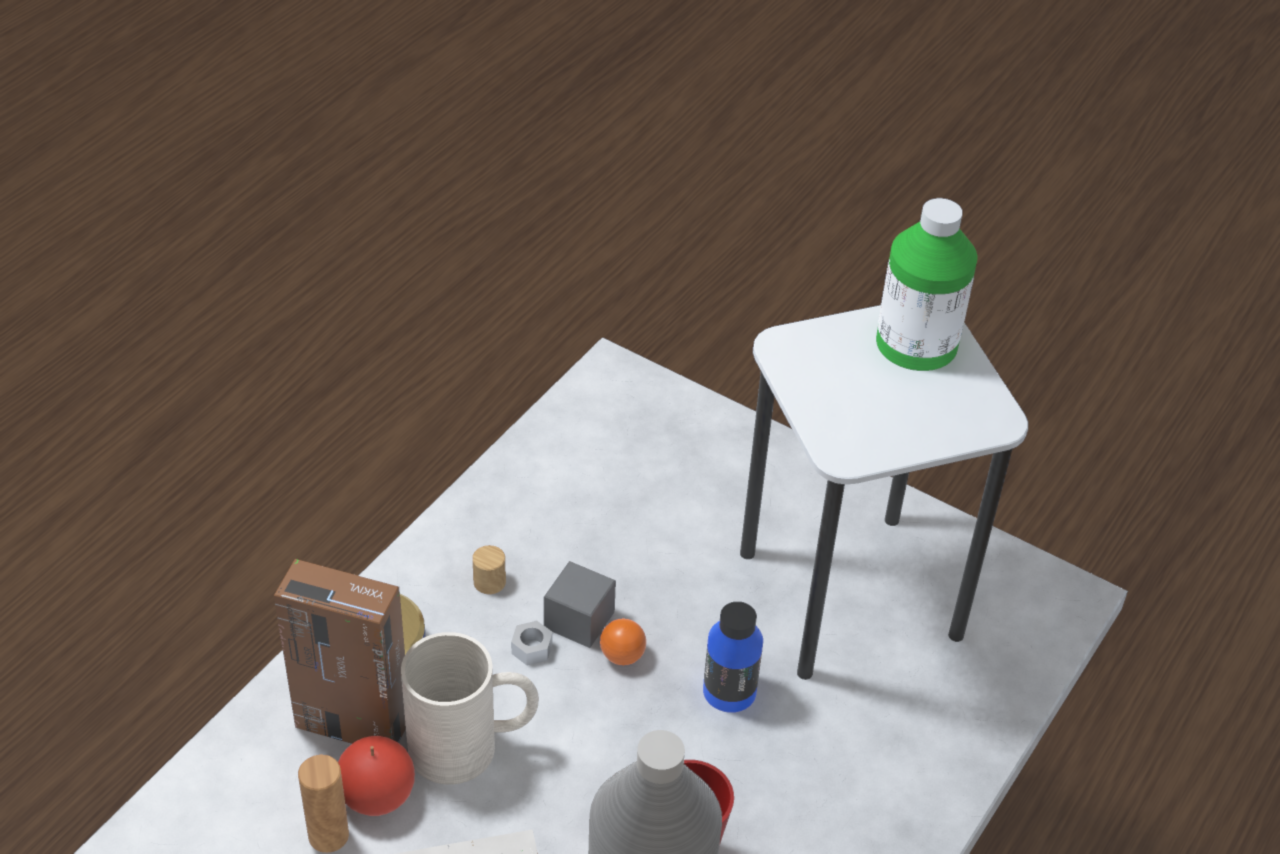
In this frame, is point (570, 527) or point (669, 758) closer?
point (669, 758)

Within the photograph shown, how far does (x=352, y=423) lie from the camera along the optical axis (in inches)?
105.64

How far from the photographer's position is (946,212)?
142.5cm

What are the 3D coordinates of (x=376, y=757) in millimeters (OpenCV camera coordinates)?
(-207, 260, 1469)

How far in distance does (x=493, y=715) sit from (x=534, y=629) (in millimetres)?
125

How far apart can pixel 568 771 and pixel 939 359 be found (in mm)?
452

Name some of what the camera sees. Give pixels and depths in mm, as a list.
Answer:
- cylinder [489, 569]: 1638 mm
- box [342, 652]: 1457 mm

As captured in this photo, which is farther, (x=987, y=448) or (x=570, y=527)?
(x=570, y=527)

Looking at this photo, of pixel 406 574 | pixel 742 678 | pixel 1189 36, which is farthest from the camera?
pixel 1189 36

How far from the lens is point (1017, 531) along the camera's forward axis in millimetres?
2585

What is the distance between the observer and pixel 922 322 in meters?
1.464

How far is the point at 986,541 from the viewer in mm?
1550

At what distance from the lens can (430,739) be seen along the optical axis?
1481mm

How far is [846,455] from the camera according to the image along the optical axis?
1.432 meters

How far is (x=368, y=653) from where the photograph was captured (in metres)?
1.447

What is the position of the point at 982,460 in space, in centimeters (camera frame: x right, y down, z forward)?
(49.1, 4.8, 267.8)

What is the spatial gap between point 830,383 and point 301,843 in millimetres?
555

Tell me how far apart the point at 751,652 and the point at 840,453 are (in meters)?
0.202
